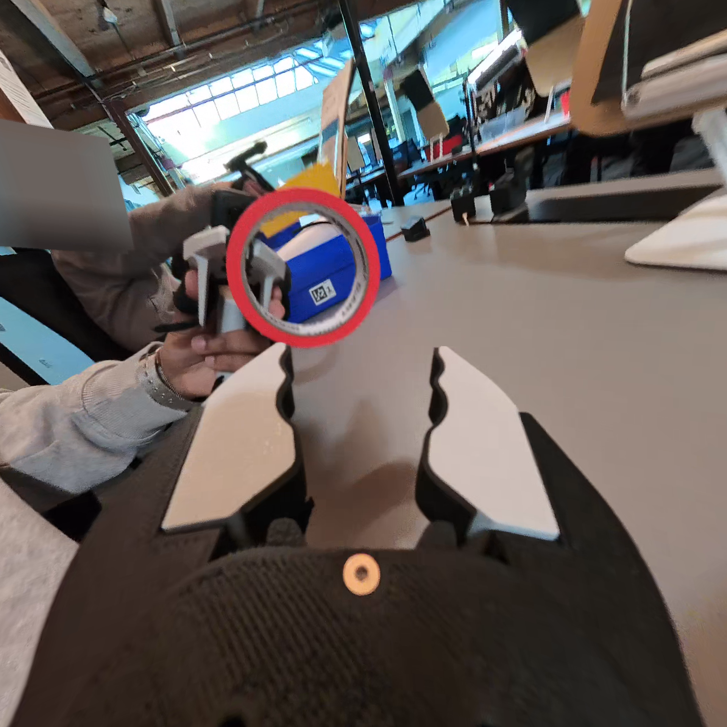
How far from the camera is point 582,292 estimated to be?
0.987 feet

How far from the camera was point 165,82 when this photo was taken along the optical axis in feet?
15.103

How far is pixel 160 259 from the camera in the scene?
0.822m

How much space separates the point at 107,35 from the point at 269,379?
6.494 metres

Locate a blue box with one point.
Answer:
(383,251)

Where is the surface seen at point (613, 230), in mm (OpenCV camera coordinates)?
(314, -167, 382)

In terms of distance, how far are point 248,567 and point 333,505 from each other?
16.9 centimetres

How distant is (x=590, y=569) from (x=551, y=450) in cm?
2.9

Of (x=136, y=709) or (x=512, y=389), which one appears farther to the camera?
(x=512, y=389)

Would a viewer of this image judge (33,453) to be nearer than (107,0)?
Yes

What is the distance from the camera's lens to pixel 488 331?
1.004 feet

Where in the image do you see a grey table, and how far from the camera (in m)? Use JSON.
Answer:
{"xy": [511, 354], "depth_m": 0.266}

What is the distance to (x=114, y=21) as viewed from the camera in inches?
136.17

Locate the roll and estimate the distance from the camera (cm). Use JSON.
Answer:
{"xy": [314, 339], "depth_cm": 20.9}

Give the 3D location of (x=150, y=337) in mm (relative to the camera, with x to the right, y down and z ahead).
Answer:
(-667, -81, 954)

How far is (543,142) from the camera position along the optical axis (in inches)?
68.04

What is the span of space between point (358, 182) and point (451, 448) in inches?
178.48

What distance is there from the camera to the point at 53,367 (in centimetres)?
332.3

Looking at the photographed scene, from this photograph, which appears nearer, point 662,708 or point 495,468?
point 662,708

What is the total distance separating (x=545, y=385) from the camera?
225mm
